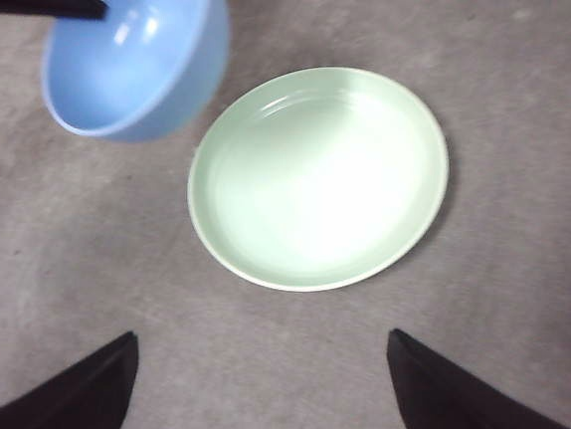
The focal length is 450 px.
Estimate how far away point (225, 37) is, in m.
0.28
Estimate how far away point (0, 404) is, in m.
0.35
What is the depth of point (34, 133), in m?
0.47
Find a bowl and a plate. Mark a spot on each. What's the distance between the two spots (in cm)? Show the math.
Bowl: pixel (130, 65), depth ≈ 33.6 cm
Plate: pixel (319, 179), depth ≈ 36.7 cm
Difference across the image ≈ 16.6 cm
Depth difference = 36.7 − 33.6 = 3.1 cm
Straight-line distance = √(difference across the image² + depth difference²) = √(16.6² + 3.1²) = 16.9 cm
